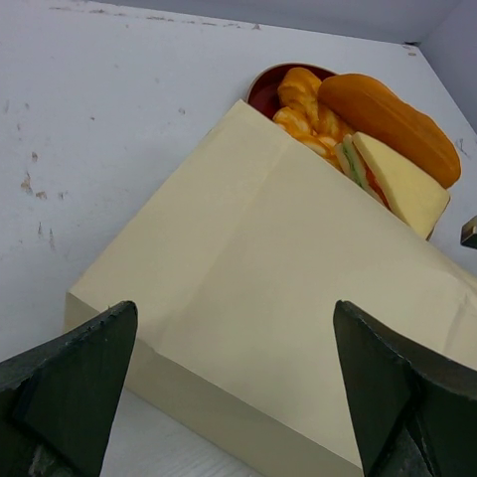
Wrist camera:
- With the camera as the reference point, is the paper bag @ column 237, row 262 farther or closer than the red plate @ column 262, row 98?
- Closer.
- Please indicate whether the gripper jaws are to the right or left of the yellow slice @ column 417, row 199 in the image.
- Left.
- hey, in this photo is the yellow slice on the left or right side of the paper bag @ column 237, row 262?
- Right.
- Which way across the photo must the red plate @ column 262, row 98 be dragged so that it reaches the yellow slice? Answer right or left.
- Right.
